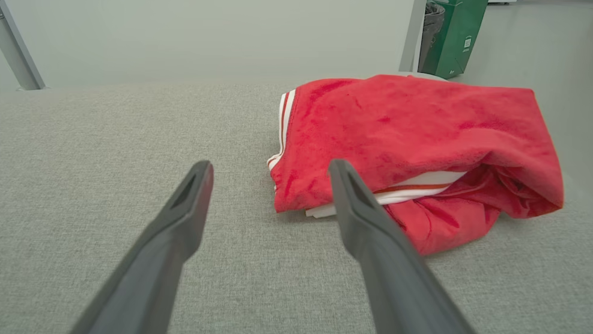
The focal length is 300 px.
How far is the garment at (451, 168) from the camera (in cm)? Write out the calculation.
Actual span: about 18.9 cm
Edge pixels: (280, 151), (562, 180)
Span in the image = sqrt((562 - 280)^2 + (180 - 151)^2) = 283 px
Depth = focal length * actual span / span in the image = 300 * 18.9 / 283 = 20.0 cm
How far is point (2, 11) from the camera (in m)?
0.654
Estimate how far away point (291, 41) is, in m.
0.678
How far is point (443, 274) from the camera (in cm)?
18.1
